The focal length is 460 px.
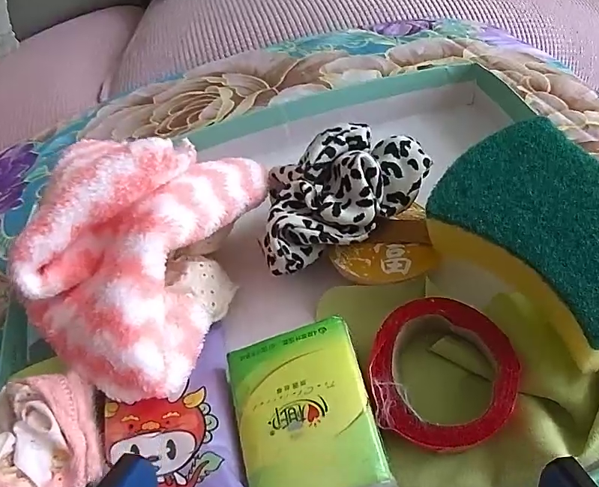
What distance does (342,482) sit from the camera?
12.7 cm

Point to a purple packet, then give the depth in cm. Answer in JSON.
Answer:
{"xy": [179, 469], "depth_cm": 13.7}

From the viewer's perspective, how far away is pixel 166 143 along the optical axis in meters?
0.160

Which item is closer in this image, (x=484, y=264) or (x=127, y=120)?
(x=484, y=264)

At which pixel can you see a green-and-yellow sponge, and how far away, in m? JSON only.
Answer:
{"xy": [569, 229], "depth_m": 0.139}

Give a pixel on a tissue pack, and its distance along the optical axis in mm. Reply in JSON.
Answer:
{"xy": [305, 416], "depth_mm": 143}

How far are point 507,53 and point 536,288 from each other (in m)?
0.277

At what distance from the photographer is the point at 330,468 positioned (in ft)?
0.427

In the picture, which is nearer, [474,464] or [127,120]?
[474,464]

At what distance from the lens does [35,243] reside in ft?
0.496

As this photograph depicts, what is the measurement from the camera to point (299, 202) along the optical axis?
19.1cm

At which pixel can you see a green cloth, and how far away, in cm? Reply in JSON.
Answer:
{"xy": [597, 416], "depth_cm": 12.4}

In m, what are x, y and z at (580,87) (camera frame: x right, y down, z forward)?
(0.206, -0.128, 0.290)

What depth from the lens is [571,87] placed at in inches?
11.34

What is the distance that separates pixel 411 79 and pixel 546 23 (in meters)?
0.375

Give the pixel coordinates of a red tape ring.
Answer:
(445, 371)

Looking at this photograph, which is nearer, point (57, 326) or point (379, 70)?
point (57, 326)

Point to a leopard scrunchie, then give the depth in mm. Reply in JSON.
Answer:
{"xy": [343, 190], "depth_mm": 187}

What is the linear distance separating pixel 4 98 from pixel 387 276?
0.612 metres

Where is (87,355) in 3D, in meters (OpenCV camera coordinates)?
(-0.076, 0.036, 0.148)

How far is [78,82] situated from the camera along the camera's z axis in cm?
53.6

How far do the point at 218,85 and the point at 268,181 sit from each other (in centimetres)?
20.7

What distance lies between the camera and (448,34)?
1.229 feet
